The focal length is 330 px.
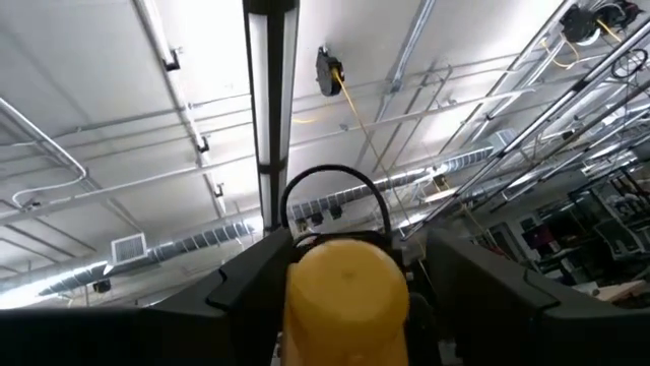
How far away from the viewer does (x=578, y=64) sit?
3.941 metres

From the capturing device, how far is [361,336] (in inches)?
2.85

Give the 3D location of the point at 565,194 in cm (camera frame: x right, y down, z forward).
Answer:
(394.1, 15.9, 535.6)

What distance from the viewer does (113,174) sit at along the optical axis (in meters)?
2.885

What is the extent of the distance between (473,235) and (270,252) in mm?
5758

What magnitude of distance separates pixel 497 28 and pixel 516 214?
10.849 ft

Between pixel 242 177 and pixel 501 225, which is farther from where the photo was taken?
pixel 501 225

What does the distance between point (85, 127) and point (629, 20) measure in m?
4.749

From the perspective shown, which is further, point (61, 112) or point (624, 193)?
point (624, 193)

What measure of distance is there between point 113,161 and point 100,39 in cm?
119.0

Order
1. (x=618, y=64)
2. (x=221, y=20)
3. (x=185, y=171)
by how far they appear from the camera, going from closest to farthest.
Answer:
(x=221, y=20)
(x=185, y=171)
(x=618, y=64)

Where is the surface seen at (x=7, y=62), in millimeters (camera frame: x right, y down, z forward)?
(-1786, -686, 1823)

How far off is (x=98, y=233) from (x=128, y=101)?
1963 mm

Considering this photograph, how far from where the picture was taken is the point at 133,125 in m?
2.528

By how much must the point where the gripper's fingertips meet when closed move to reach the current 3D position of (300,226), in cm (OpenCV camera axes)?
(-39.4, 58.4, 470.2)

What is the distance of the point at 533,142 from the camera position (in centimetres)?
510.8

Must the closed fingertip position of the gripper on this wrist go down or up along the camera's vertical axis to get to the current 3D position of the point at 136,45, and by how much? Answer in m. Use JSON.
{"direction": "up", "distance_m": 0.881}

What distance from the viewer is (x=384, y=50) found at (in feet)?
9.154

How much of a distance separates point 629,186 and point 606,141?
2.501 ft

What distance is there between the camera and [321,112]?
317.9 cm

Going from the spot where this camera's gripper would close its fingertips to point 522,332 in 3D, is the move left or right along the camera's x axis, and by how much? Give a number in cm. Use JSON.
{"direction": "right", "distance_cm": 2.6}

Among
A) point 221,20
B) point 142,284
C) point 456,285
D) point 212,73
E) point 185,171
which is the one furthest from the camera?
point 142,284

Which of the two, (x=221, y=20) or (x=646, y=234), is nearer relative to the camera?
(x=221, y=20)

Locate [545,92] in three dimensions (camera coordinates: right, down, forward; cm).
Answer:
(293.5, -124.2, 433.9)

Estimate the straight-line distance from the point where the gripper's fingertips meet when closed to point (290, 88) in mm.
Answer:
1564

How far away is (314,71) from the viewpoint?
106.62 inches

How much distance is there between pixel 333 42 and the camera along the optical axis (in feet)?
8.271
